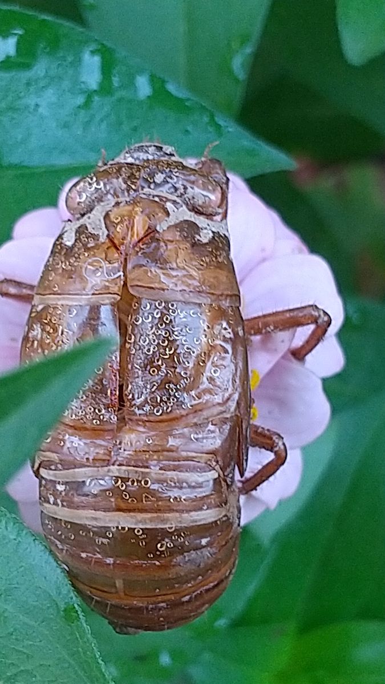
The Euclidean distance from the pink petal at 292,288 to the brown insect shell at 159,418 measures 0.7 inches.
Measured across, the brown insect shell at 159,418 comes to 0.4 inches.
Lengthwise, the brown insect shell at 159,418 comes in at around 1.2 inches.
